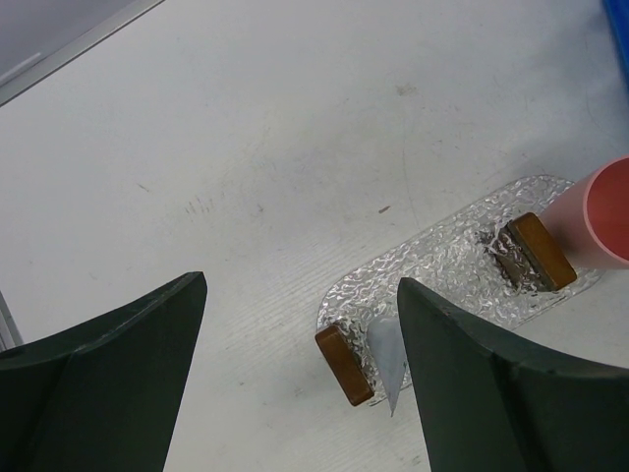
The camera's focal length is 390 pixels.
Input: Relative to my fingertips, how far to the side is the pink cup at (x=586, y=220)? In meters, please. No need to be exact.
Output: 0.19 meters right.
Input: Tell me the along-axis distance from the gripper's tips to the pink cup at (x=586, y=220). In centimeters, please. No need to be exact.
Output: Approximately 9 centimeters.
